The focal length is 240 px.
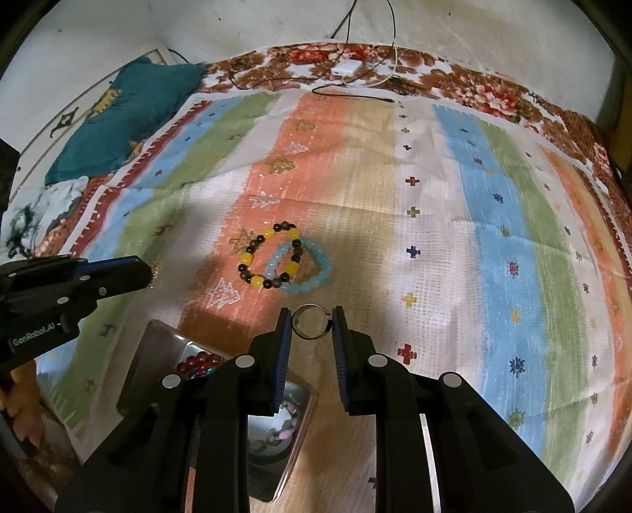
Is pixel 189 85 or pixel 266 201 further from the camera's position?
pixel 189 85

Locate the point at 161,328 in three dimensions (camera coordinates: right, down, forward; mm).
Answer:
(-126, 58, 164)

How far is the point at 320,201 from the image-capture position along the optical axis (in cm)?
30.7

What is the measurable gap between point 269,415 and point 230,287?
198 mm

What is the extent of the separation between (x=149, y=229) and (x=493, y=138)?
2.293ft

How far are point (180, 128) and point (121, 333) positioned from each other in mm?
519

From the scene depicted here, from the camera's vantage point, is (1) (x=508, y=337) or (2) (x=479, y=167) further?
(2) (x=479, y=167)

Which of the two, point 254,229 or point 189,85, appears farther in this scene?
point 189,85

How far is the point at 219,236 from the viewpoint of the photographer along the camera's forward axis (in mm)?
287

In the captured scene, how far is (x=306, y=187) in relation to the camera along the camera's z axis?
1.060 ft

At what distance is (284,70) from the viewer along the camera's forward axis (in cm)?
61.0

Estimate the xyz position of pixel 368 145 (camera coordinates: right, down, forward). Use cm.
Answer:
(9.0, -19.1, 37.3)

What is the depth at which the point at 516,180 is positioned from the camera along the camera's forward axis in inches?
12.34

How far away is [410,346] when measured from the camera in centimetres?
19.9

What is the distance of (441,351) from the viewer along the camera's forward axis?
7.57 inches

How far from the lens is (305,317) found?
0.125m

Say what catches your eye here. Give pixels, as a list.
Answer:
- silver ring (311,321)
- teal cushion (117,113)

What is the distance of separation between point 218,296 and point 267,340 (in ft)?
0.554
